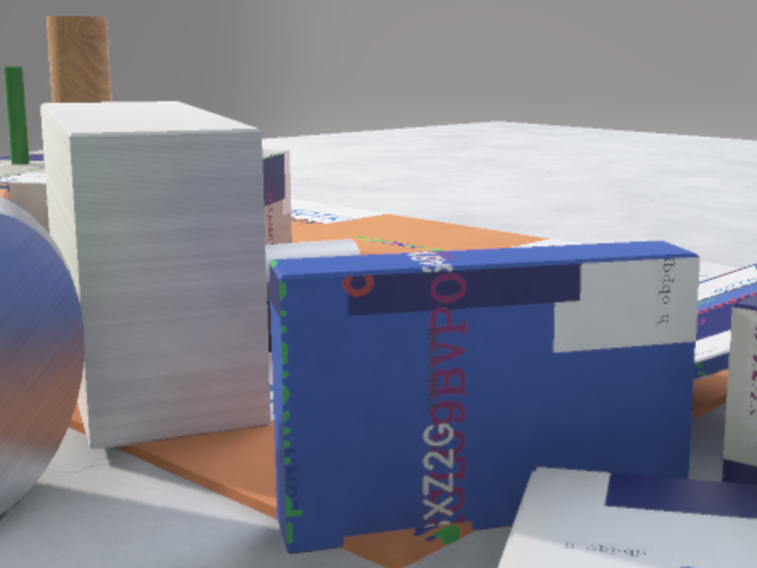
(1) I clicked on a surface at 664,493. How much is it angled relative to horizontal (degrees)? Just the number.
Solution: 0
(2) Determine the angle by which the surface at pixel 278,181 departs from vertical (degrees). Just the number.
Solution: 0
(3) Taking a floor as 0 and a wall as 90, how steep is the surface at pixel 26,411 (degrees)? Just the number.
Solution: 90
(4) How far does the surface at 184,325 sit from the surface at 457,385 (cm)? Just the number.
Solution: 8.5
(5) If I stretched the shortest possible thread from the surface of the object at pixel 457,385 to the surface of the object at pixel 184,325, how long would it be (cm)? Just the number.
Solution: 5.1
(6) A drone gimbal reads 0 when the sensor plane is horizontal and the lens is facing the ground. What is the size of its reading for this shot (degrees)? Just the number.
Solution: 77
